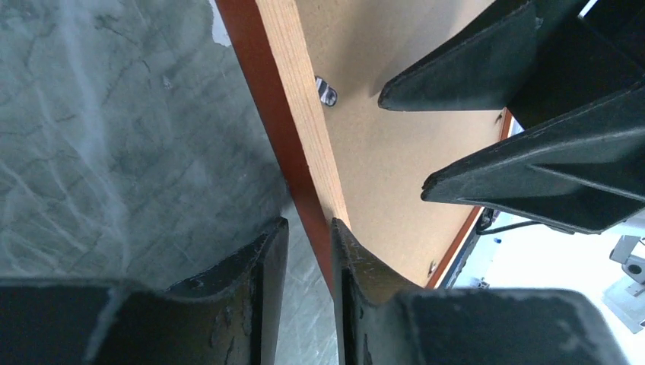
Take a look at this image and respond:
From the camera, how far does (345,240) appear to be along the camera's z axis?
0.361 ft

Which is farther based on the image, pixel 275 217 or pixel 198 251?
pixel 275 217

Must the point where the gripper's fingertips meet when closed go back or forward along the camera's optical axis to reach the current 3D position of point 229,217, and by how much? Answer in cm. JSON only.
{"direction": "back", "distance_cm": 2.2}

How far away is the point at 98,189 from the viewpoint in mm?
88

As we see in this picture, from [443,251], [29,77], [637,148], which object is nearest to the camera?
[29,77]

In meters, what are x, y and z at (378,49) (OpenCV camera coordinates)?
(0.027, -0.065, 0.156)

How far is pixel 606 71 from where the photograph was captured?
13.5 cm

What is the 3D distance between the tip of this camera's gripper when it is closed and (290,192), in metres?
0.016

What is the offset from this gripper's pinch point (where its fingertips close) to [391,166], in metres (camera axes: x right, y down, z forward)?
(0.051, -0.029, 0.061)

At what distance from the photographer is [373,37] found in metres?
0.150

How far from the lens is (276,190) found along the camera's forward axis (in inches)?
5.64

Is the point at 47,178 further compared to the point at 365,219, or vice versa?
the point at 365,219

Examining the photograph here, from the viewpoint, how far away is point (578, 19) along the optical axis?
141 mm

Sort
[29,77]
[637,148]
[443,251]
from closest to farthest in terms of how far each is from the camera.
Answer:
1. [29,77]
2. [637,148]
3. [443,251]

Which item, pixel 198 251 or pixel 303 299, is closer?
pixel 198 251

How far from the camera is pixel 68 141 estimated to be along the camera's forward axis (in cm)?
7.9

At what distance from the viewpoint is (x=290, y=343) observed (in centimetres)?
19.8

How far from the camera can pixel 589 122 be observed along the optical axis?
0.339 feet

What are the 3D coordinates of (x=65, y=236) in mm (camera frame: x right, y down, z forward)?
(-68, 14, 86)

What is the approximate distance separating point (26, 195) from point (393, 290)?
88mm

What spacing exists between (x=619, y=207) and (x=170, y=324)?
16.6 centimetres

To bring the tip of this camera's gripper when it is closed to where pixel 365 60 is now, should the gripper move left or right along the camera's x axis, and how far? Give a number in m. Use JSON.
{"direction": "right", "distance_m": 0.026}

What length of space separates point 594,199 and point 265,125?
0.140m

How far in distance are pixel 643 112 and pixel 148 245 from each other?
0.157 meters

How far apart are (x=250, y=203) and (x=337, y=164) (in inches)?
1.96

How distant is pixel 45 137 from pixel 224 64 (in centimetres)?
5.2

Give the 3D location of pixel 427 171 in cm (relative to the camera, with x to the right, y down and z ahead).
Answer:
(8.6, -1.1, 26.6)
